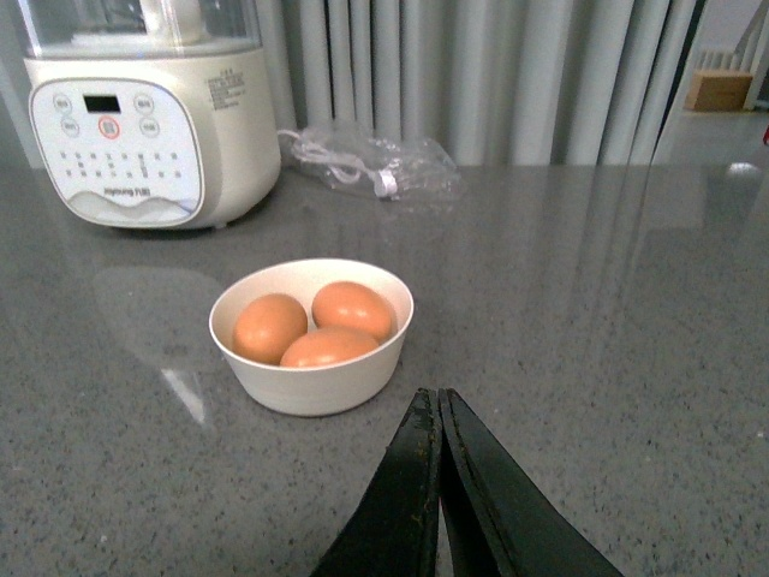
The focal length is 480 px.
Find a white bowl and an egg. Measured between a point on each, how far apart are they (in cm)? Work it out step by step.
White bowl: pixel (316, 391), depth ≈ 24.3 cm
Egg: pixel (329, 345), depth ≈ 25.2 cm
Gap in the image plane ≈ 2.3 cm
Depth gap = 25.2 - 24.3 = 0.9 cm
Total distance = sqrt(gap in the image plane^2 + depth gap^2) = sqrt(2.3^2 + 0.9^2) = 2.5 cm
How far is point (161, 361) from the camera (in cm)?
31.2
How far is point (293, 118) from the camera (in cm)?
67.4
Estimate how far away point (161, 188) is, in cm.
43.1
